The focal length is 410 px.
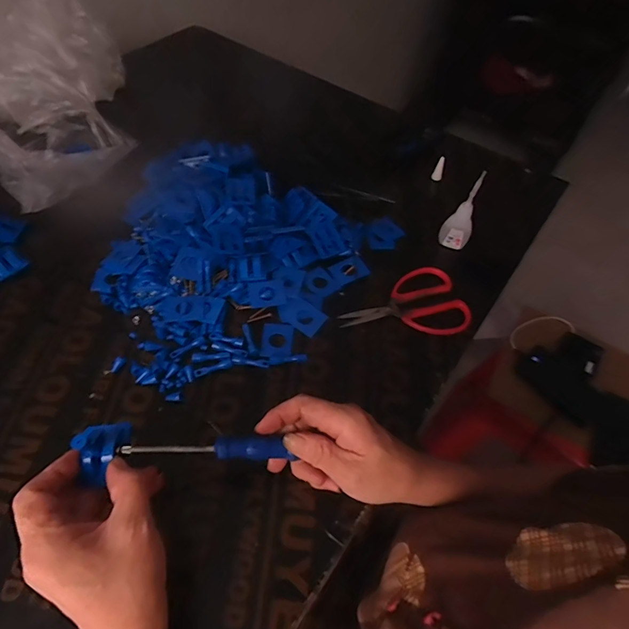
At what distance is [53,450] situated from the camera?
1.190ft

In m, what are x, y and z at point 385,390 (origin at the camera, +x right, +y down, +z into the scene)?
(0.072, 0.076, 0.417)

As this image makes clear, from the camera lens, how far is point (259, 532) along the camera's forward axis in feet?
1.100

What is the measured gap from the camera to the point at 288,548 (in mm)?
333

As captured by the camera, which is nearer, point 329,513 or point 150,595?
point 150,595

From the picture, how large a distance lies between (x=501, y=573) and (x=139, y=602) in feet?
0.694

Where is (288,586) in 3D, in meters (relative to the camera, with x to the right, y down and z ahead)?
(-0.020, 0.207, 0.316)

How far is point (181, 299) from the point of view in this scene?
449 mm

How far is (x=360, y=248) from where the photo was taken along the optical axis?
512 millimetres

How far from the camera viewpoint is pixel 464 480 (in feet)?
1.109

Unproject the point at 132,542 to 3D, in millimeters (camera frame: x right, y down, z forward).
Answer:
(-112, 140, 254)

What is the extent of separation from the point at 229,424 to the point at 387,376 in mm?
164

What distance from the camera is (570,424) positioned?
29.23 inches

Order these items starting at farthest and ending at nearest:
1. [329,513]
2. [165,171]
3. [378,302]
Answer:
[165,171] → [378,302] → [329,513]

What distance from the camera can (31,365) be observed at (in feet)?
1.343

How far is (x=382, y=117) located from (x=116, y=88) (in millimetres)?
433

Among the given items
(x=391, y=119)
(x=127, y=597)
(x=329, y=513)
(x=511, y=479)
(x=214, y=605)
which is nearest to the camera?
(x=127, y=597)

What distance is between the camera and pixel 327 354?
1.417 feet

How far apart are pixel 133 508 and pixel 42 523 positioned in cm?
4.9

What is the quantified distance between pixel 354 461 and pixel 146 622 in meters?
0.161

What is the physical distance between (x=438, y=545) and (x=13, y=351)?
426 mm

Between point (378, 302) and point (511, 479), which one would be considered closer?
point (511, 479)
